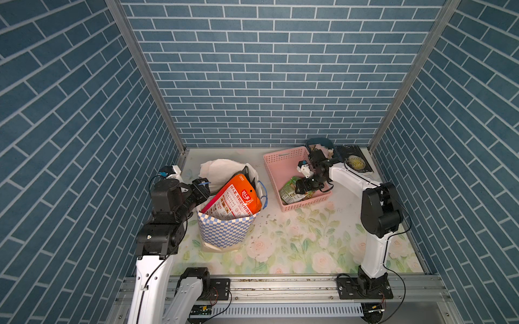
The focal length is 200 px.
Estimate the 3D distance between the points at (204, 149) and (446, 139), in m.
1.176
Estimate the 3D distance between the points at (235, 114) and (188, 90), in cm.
25.7
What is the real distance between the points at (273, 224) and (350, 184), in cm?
44.2
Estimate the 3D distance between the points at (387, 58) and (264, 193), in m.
0.797
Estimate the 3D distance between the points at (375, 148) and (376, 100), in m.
0.340
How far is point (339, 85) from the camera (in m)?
0.967
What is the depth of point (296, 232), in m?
0.901
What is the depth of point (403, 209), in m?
0.997
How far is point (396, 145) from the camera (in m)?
1.045
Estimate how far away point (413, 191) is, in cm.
91.5
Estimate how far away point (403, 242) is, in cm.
87.6
